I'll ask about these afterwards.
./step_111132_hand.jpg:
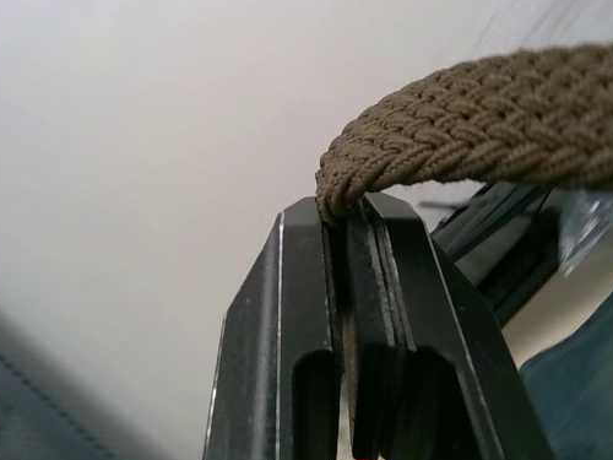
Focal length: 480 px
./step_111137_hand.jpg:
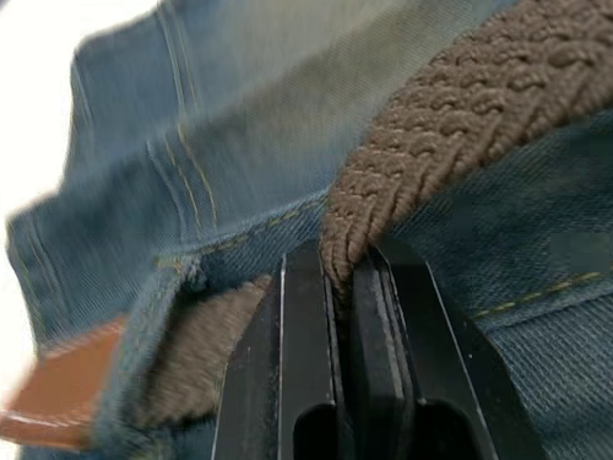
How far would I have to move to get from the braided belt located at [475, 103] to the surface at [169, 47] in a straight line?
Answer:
about 22.0 centimetres
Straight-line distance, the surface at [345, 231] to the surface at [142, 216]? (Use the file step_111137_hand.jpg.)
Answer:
about 10.2 centimetres
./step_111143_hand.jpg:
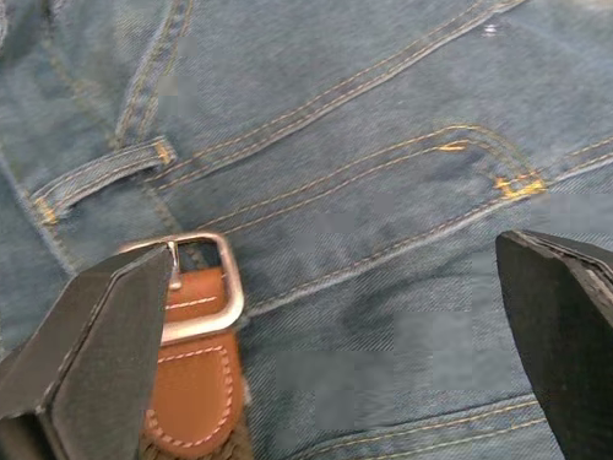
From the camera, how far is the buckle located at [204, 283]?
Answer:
about 14.9 centimetres
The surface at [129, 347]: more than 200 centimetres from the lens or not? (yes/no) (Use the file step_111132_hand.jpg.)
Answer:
no
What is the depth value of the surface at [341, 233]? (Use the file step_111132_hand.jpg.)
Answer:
about 7.8 centimetres
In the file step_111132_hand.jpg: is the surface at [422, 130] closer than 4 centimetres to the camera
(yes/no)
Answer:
no
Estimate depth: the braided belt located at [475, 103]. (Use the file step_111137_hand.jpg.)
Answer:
about 6.7 centimetres
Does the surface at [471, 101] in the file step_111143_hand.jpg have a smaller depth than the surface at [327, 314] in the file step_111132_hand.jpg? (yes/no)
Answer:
no
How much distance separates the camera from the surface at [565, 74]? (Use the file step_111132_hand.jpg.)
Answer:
about 6.3 centimetres
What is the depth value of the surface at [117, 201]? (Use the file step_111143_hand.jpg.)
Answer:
about 18.1 centimetres
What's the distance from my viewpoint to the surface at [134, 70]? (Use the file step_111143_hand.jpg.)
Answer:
about 20.2 centimetres
